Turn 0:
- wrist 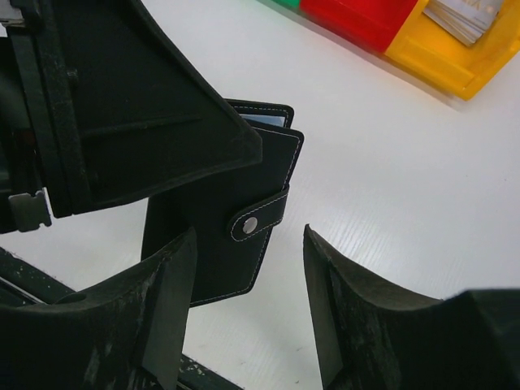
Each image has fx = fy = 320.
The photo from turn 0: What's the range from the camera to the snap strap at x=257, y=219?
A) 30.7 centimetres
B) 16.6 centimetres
B) 16.6 centimetres
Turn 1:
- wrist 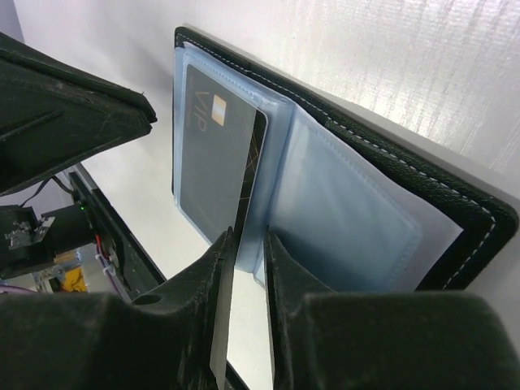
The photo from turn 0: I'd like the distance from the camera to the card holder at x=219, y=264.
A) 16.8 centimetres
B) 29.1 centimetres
A) 16.8 centimetres
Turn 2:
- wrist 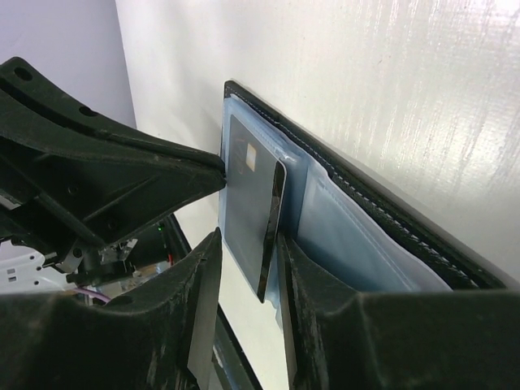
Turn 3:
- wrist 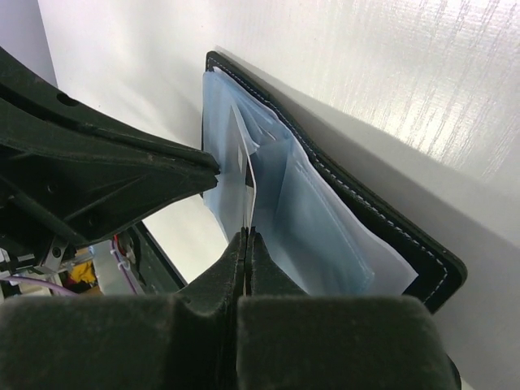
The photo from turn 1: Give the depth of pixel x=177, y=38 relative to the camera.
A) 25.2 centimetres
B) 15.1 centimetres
B) 15.1 centimetres
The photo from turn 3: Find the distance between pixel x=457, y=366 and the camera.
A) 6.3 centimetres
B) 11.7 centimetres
B) 11.7 centimetres
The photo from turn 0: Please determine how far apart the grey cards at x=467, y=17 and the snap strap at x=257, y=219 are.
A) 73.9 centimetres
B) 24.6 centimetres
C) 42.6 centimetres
C) 42.6 centimetres
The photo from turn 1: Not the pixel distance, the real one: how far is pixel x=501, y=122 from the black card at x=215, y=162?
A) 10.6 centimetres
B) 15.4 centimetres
A) 10.6 centimetres
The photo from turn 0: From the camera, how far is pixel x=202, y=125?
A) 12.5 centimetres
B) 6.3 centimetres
A) 12.5 centimetres
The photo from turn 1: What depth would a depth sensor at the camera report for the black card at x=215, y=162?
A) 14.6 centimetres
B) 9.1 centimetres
A) 14.6 centimetres
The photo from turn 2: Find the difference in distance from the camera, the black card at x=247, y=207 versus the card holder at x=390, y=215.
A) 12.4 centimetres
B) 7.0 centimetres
B) 7.0 centimetres
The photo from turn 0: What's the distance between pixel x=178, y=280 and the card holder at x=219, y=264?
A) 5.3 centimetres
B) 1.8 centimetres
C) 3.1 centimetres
A) 5.3 centimetres
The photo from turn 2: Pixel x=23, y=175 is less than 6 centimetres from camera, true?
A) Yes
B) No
B) No
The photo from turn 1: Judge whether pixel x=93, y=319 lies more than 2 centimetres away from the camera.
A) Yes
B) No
A) Yes
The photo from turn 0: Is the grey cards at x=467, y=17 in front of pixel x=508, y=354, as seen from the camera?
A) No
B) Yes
A) No
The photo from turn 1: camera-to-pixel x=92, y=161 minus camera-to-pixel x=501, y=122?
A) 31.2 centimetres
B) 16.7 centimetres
A) 31.2 centimetres
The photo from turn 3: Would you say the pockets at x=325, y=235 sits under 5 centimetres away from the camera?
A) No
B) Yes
A) No
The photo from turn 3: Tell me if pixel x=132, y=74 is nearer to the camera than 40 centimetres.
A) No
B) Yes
B) Yes
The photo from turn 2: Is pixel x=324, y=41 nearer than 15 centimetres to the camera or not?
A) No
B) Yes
B) Yes
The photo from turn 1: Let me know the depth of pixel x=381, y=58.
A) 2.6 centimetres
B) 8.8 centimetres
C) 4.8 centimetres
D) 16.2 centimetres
B) 8.8 centimetres
